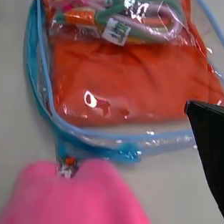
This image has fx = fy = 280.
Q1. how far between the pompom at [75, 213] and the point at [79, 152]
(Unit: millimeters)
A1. 77

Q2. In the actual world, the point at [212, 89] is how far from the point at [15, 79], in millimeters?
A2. 191

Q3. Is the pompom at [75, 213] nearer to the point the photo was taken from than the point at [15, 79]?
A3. yes

